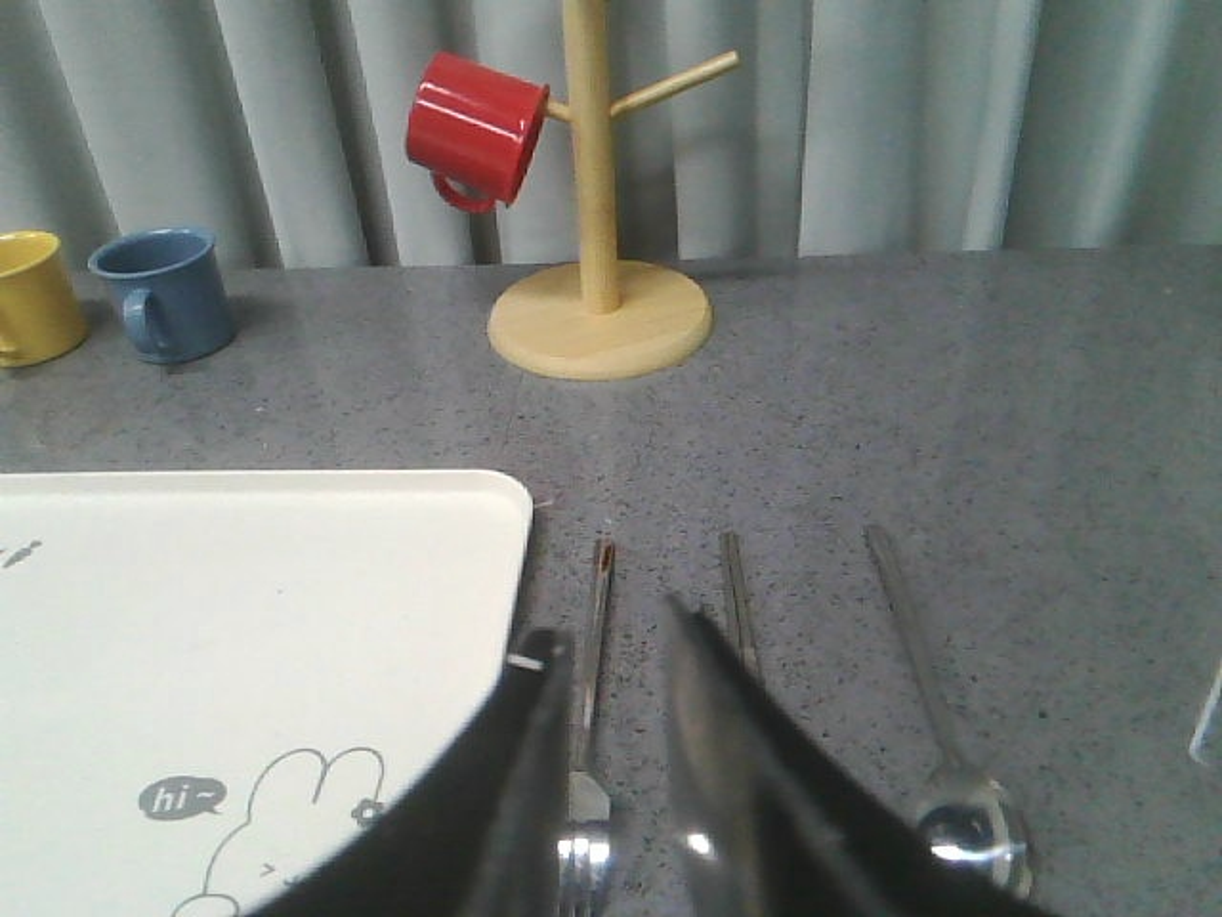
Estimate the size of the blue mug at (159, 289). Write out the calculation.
Physical span ≈ 9.1 cm
Edge pixels: (147, 232), (176, 361)
Span in pixels = √((176 - 147)² + (361 - 232)²) = 132 px
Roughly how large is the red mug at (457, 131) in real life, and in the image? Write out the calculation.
Physical span ≈ 7.0 cm
Edge pixels: (408, 115), (529, 156)
Span in pixels = √((529 - 408)² + (156 - 115)²) = 128 px
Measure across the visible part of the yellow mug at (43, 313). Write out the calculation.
Physical span ≈ 8.7 cm
Edge pixels: (43, 232), (43, 360)
Span in pixels = 360 - 232 = 128 px
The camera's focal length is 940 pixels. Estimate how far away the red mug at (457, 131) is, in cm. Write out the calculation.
Distance from the camera = focal length × physical span / span in pixels = 940 × 7.0 / 128 = 51.4 cm
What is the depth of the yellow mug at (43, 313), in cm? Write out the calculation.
Distance from the camera = focal length × physical span / span in pixels = 940 × 8.7 / 128 = 63.9 cm
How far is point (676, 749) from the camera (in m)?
0.10
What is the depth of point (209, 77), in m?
0.68
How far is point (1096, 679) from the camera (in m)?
0.37
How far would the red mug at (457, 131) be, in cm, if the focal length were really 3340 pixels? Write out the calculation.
Distance from the camera = focal length × physical span / span in pixels = 3340 × 7.0 / 128 = 182.7 cm
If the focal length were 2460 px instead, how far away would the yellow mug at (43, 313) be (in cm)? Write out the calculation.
Distance from the camera = focal length × physical span / span in pixels = 2460 × 8.7 / 128 = 167.2 cm
